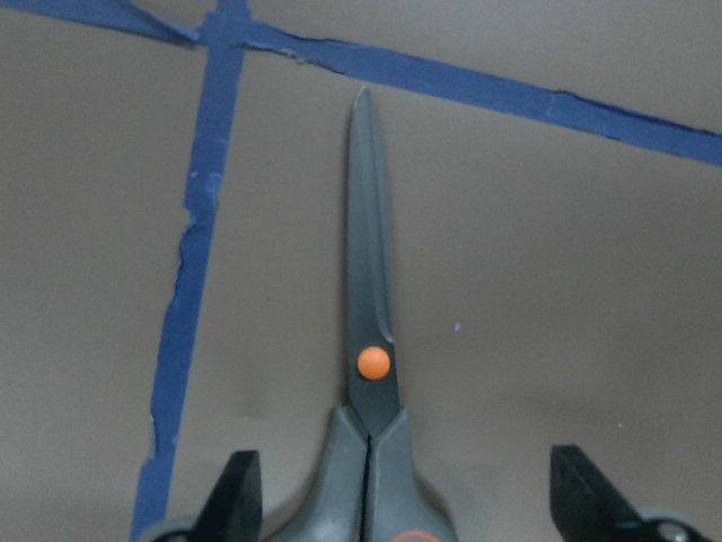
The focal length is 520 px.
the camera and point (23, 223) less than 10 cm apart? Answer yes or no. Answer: no
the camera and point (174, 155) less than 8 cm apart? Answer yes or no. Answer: no
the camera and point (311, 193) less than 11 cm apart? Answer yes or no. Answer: no
